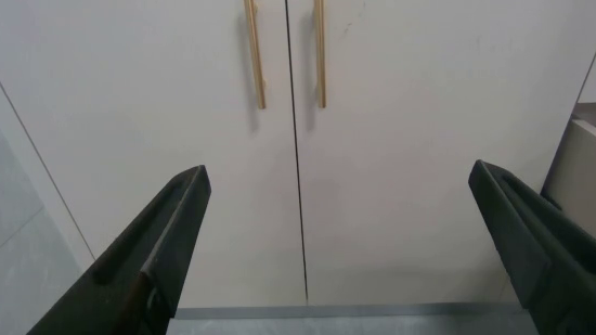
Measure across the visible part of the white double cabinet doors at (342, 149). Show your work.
True size ≈ 75.6 cm
Edge pixels: (37, 149), (555, 149)
Apparent size = 555 - 37 = 518 px
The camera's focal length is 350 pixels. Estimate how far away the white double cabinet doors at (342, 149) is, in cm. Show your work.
Depth = focal length × true size / apparent size = 350 × 75.6 / 518 = 51.1 cm
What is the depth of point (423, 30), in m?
0.411
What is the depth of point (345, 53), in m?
0.427
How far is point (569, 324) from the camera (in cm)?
7.6
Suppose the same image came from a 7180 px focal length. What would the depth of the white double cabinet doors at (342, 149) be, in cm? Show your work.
Depth = focal length × true size / apparent size = 7180 × 75.6 / 518 = 1047.9 cm
